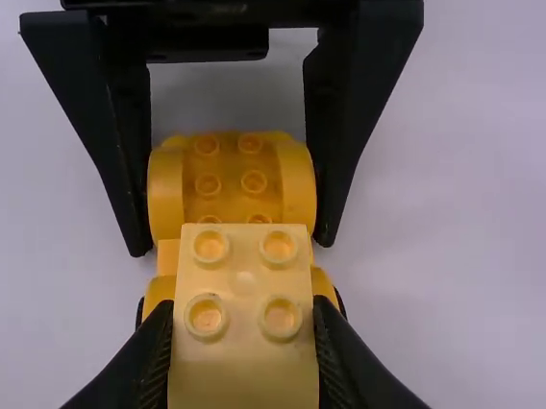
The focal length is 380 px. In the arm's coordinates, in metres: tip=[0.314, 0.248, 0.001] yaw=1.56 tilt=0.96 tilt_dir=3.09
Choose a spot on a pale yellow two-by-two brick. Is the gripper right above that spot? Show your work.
Pale yellow two-by-two brick: pixel (244, 275)
Where the gripper would land: (242, 321)
Gap right in the image ~ 0.000 m
Gap up in the image ~ 0.008 m
Image right, in the arm's axes = (cos(yaw), sin(yaw)) = (cos(1.56), sin(1.56)) = (0.011, 1.000)
Image up, in the arm's axes = (-sin(yaw), cos(yaw)) = (-1.000, 0.011)
Move = gap right * image right + gap up * image up = 0.000 * (0.011, 1.000) + 0.008 * (-1.000, 0.011) = (-0.008, 0.000) m
Goal = tip + move = (0.314, 0.248) + (-0.008, 0.000) = (0.306, 0.248) m
Distance to move = sqrt((-0.008)**2 + 0.000**2) = 0.008 m
Lined up (within 0.02 m)? 0.008 < 0.02, so yes
